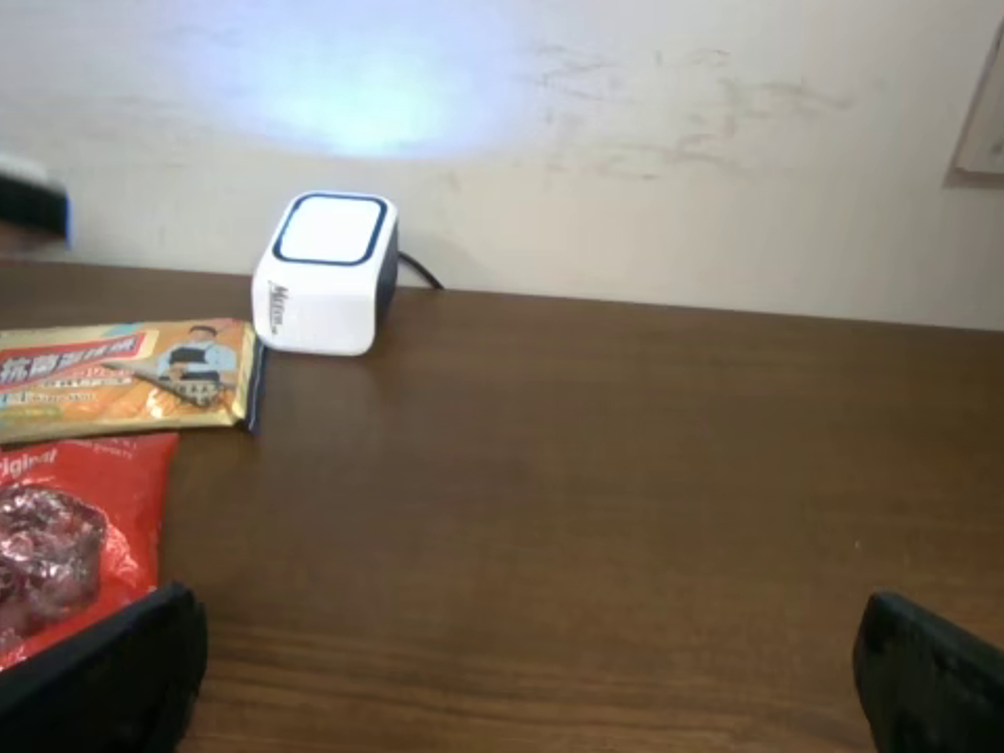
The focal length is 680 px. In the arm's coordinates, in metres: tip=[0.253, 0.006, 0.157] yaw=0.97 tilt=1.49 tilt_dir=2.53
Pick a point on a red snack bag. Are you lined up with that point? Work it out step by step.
Red snack bag: pixel (38, 561)
Where the gripper would land if lowered vertically: below the picture
Offset right in the picture ≈ -0.187 m
Offset up in the picture ≈ 0.130 m
Picture right, in the arm's axes = (cos(yaw), sin(yaw)) = (cos(0.97), sin(0.97)) = (0.565, 0.825)
Picture up, in the arm's axes = (-sin(yaw), cos(yaw)) = (-0.825, 0.565)
Move = offset right × picture right + offset up × picture up = -0.187 × (0.565, 0.825) + 0.130 × (-0.825, 0.565) = (-0.213, -0.081) m
Goal = tip + move = (0.253, 0.006) + (-0.213, -0.081) = (0.040, -0.075) m
Distance to move = √((-0.213)² + (-0.081)²) = 0.228 m
Lined up (within 0.02 m)? 0.228 ≥ 0.02, so no
